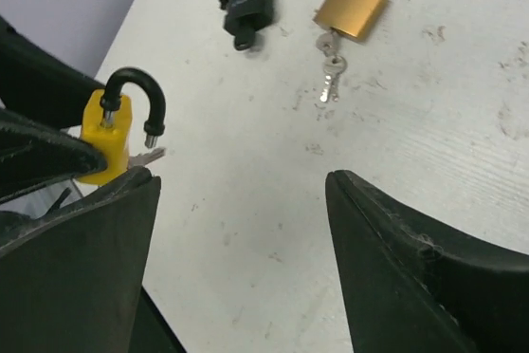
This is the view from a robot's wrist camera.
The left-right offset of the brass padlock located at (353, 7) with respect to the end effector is ninety-seven millimetres to the right.
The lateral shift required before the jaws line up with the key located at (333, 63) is eighty-one millimetres to the right.
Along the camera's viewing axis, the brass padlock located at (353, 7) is three hundred sixty-five millimetres out.
